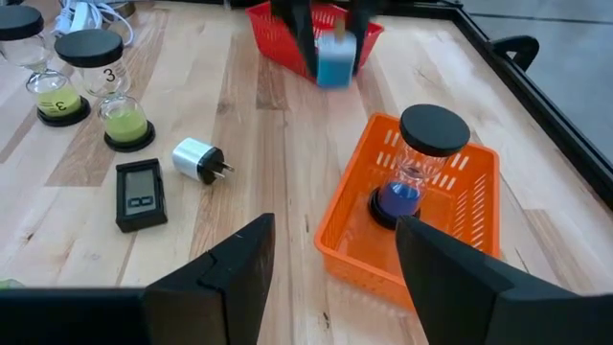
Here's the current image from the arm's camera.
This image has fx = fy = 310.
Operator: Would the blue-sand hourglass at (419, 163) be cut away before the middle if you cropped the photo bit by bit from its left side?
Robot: no
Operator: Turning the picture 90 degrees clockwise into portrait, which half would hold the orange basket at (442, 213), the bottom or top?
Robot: bottom
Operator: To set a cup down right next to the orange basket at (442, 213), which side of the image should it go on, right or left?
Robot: right
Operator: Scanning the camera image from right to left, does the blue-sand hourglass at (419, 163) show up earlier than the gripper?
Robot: yes
